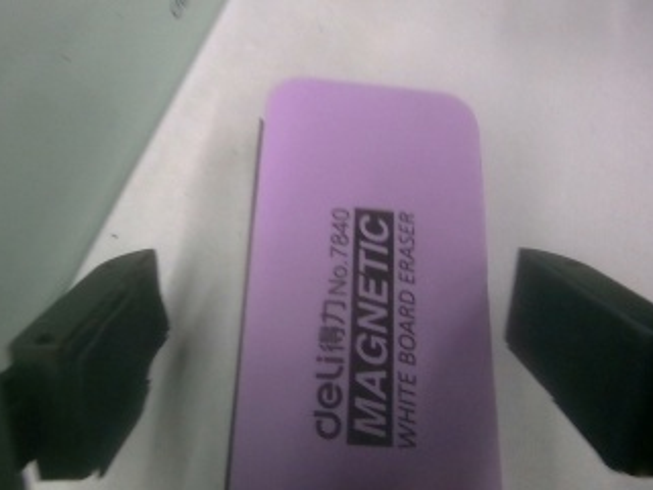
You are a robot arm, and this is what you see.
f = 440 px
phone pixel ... not in frame
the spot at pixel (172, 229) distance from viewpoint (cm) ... 11.6
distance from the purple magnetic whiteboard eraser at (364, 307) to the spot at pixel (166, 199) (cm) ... 6.3
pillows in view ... no
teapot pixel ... not visible
